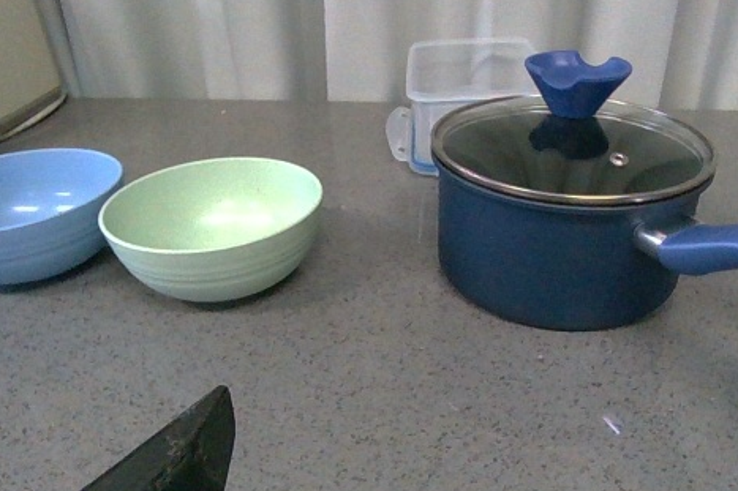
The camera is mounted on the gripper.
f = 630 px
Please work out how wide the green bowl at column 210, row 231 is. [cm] 12.3 cm.
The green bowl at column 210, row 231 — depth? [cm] 44.0 cm.
